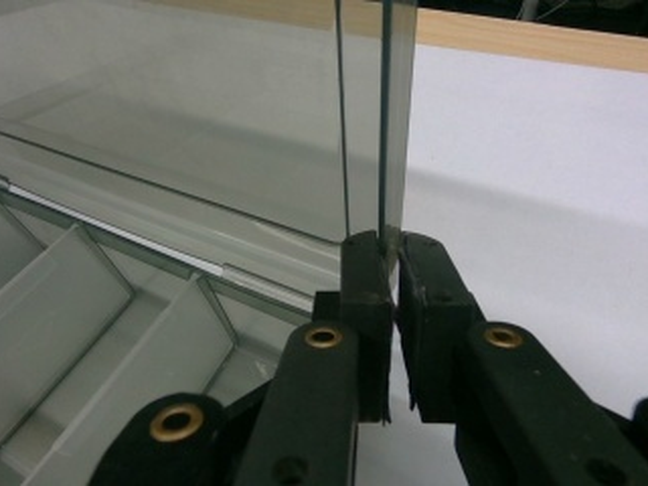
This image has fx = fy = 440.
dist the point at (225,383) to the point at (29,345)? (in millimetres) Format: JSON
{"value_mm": 60}
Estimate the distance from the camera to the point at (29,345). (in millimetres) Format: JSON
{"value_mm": 139}
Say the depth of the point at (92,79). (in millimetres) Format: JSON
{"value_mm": 112}
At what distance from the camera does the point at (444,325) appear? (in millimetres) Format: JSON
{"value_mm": 70}
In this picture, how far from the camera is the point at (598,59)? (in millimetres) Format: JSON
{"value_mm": 284}
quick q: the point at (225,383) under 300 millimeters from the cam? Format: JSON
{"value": true}
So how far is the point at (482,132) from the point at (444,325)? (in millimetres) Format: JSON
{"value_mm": 169}
